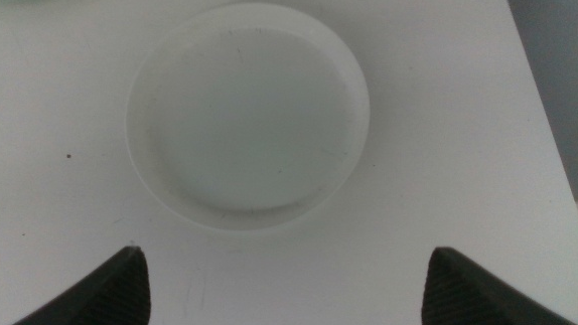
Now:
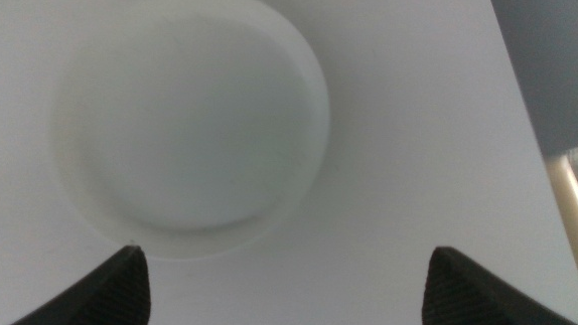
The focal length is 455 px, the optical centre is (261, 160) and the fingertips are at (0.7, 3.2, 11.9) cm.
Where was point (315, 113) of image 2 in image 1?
[356, 116]
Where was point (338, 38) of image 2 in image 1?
[381, 53]
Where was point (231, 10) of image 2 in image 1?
[287, 25]
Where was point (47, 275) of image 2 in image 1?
[112, 241]
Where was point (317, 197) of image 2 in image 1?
[354, 190]
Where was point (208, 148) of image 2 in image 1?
[260, 141]
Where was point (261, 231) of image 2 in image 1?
[301, 216]
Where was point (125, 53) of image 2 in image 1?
[193, 57]
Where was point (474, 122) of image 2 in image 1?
[501, 129]
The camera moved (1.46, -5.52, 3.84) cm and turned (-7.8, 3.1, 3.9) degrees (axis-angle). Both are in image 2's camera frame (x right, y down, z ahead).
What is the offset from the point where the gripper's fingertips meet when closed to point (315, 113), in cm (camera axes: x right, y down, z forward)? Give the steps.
Match in image 1: (356, 116)
Lens distortion: small
With the camera's turn undone = (356, 116) rotated by (7.8, -3.1, -3.9) degrees = (327, 47)
Disparity in y = 47 − 113 = -66 px
Pixels from centre = 47 − 160 = -113 px
Depth = (focal length × move down − pixels from centre × move ahead) / disparity = (455 × (-5.52) − (-113) × 3.84) / (-66) = (-2511.6 − (-433.92)) / (-66) = -2077.68 / (-66) = 31.5 cm
Right of the camera = (x − centre x) × depth / focal length = (315 − 261) × 31.5 / 455 = 3.7 cm
Down from the camera = (y − centre y) × depth / focal length = (113 − 160) × 31.5 / 455 = -3.3 cm
From the fingertips = (right, down, depth) − fingertips = (3.7, -3.3, 31.5) − (0.7, 3.2, 11.9) = (3.0, -6.5, 19.6) cm
Would the fingertips close on that exact spot? no
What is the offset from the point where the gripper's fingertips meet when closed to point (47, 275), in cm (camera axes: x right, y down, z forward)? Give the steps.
Match in image 1: (112, 241)
Lens distortion: small
With the camera's turn undone = (112, 241) rotated by (7.8, -3.1, -3.9) degrees = (91, 190)
Disparity in y = 190 − 275 = -85 px
Pixels from centre = 190 − 160 = 30 px
Depth = (focal length × move down − pixels from centre × move ahead) / disparity = (455 × (-5.52) − 30 × 3.84) / (-85) = (-2511.6 − 115.2) / (-85) = -2626.8 / (-85) = 30.9 cm
Right of the camera ≈ -14.3 cm
Down from the camera ≈ 7.8 cm
From the fingertips = (right, down, depth) − fingertips = (-14.3, 7.8, 30.9) − (0.7, 3.2, 11.9) = (-15.0, 4.6, 19.0) cm
Would the fingertips close on that exact spot? no
